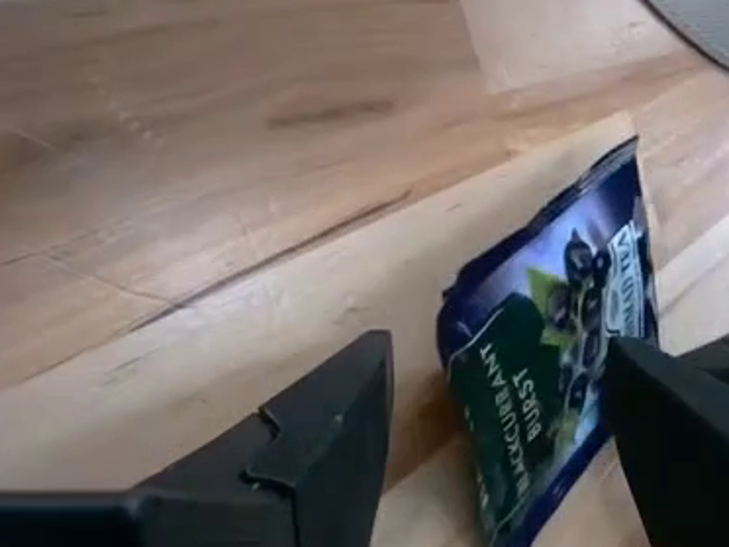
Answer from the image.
**Question:** Is the spot at (420,87) out past 6 inches from the camera?
Options: No | Yes
**Answer:** No

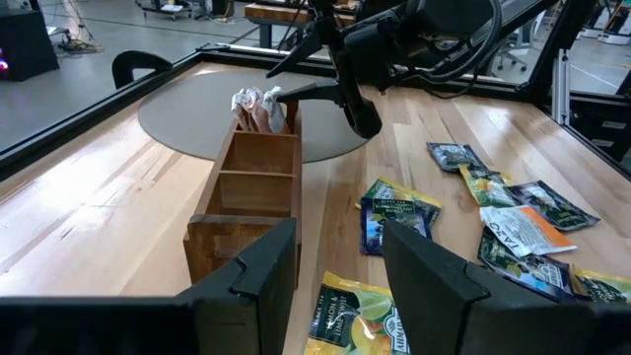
**Question:** Is the spot at (563,206) out past 11 inches from the camera?
Options: No | Yes
**Answer:** Yes

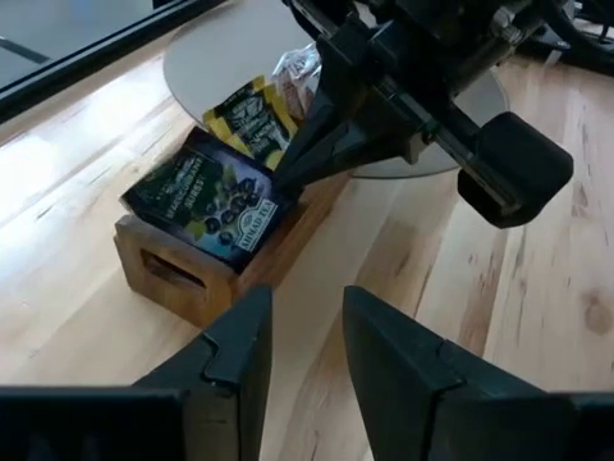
**Question:** Is the spot at (587,58) out past 47 inches from the camera?
Options: Yes | No
**Answer:** No

